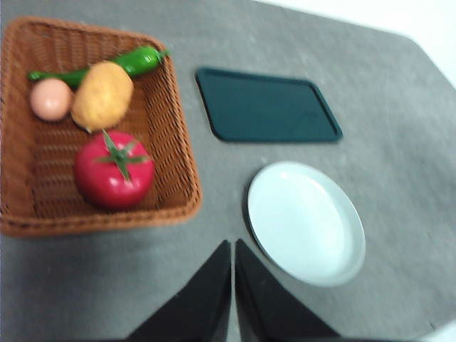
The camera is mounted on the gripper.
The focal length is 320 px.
Operator: If the camera pans steadily, which direction, right or left, keeps the glossy red tomato @ column 115, row 172 in view the longest?
Robot: Left
Operator: Suppose someone nudged the glossy red tomato @ column 115, row 172 closer to the gripper. In the camera's view, would it shift left or right?
Robot: Right
Operator: To keep the green pepper @ column 132, row 63 from colliding with the small pale pink fruit @ column 50, row 98, which sideways direction in the image should it not be moved, left or right?
Robot: Left
Operator: Gust hitting the grey-white round plate @ column 306, row 221 on its outward-facing side: would it move left or right in the photo?
Robot: Left
Operator: If this camera image were flipped horizontally once, which side of the small pale pink fruit @ column 50, row 98 would the green pepper @ column 132, row 63 be on: left or right?
Robot: Left
Operator: Viewing the camera frame correctly, on which side of the gripper is the orange-brown fruit @ column 103, row 96, left or right?
Robot: Left
